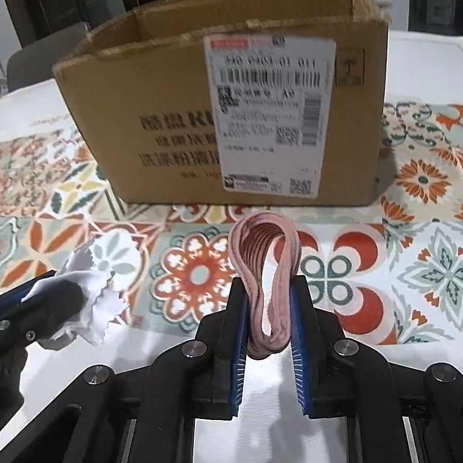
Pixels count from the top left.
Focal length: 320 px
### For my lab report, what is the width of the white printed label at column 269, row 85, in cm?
7.2

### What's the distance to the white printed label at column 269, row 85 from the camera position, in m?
0.180

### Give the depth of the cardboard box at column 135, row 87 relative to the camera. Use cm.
18.9

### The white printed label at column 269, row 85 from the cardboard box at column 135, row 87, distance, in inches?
3.4

